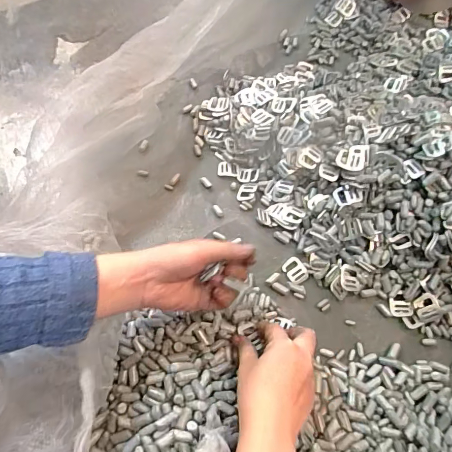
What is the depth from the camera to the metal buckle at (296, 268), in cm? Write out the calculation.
Edge pixels: (286, 260), (303, 282)
Physical span across the line of sight ≈ 3.6 cm
Span in pixels = sqrt((303 - 286)^2 + (282 - 260)^2) = 28 px
Focal length ≈ 360 px
Distance = focal length * physical span / span in pixels = 360 * 3.6 / 28 = 46.3 cm
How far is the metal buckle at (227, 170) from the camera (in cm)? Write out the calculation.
Edge pixels: (217, 169), (237, 169)
Physical span across the line of sight ≈ 3.0 cm
Span in pixels = 237 - 217 = 20 px
Distance = focal length * physical span / span in pixels = 360 * 3.0 / 20 = 54.0 cm
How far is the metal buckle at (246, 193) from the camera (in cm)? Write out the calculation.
Edge pixels: (237, 192), (255, 192)
Physical span across the line of sight ≈ 2.6 cm
Span in pixels = 255 - 237 = 18 px
Distance = focal length * physical span / span in pixels = 360 * 2.6 / 18 = 52.0 cm
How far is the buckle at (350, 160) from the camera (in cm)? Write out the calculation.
Edge pixels: (335, 159), (369, 158)
Physical span across the line of sight ≈ 4.2 cm
Span in pixels = sqrt((369 - 335)^2 + (159 - 158)^2) = 34 px
Distance = focal length * physical span / span in pixels = 360 * 4.2 / 34 = 44.5 cm
